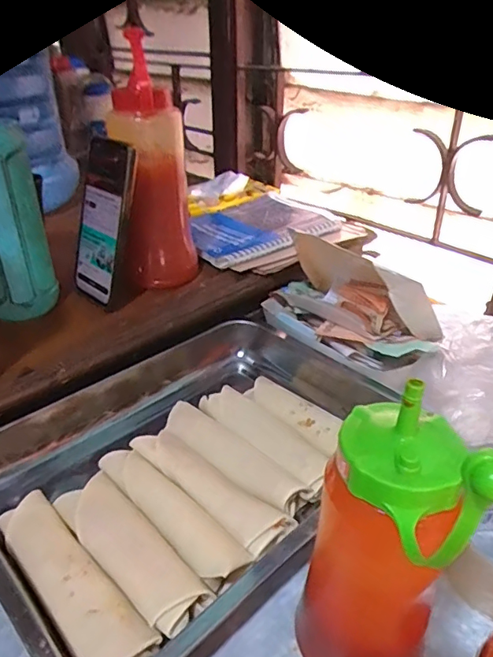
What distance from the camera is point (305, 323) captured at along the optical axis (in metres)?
0.60

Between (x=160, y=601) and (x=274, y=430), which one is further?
(x=274, y=430)

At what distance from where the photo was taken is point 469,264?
880 mm

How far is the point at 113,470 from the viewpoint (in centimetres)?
41.9

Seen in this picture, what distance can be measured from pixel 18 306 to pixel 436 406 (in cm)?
41.2

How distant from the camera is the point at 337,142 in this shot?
826 millimetres

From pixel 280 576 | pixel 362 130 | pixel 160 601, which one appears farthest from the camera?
pixel 362 130

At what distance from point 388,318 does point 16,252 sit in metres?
0.37

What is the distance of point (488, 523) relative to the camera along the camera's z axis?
405 mm

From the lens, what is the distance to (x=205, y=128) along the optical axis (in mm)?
1006

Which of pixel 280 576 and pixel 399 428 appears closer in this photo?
pixel 399 428

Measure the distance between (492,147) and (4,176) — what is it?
1.799ft

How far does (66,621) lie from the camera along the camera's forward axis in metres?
0.32

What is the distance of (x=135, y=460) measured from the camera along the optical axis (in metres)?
0.42

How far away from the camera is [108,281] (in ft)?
1.71

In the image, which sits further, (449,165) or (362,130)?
(362,130)

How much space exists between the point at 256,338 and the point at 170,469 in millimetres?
215

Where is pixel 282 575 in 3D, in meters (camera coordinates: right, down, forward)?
(0.026, 0.176, 0.368)

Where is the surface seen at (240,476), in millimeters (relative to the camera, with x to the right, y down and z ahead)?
(-5, 118, 411)

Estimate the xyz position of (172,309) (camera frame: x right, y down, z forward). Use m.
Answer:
(-0.077, -0.020, 0.537)

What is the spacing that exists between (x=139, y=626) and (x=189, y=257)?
1.252ft

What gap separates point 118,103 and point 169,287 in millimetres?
197

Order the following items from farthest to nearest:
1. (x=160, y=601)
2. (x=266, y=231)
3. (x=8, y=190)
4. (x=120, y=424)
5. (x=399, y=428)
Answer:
1. (x=266, y=231)
2. (x=120, y=424)
3. (x=8, y=190)
4. (x=160, y=601)
5. (x=399, y=428)
